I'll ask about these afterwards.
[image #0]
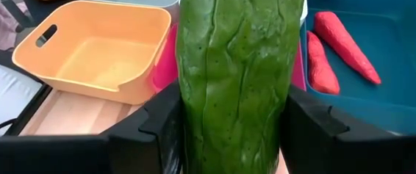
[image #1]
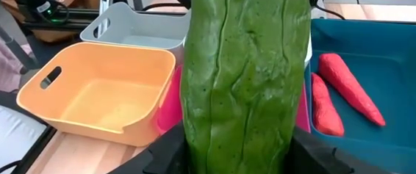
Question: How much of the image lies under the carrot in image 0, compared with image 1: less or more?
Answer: more

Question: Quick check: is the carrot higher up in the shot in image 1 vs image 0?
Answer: no

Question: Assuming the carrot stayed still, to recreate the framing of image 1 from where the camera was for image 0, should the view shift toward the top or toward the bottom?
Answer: toward the top

